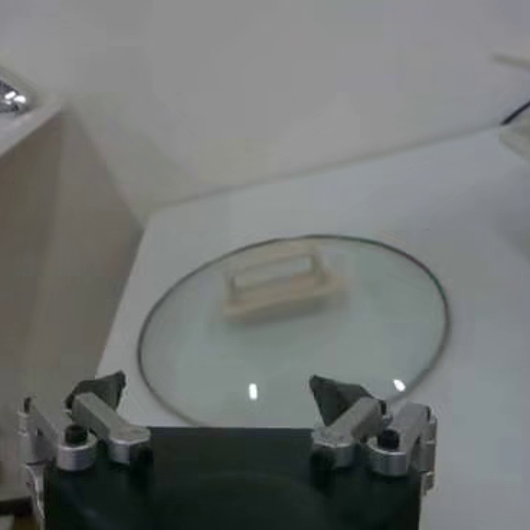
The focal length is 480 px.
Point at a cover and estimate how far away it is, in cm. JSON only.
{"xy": [291, 331], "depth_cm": 42.6}
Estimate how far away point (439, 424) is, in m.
0.311
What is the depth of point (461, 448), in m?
0.293
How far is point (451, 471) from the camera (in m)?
0.283
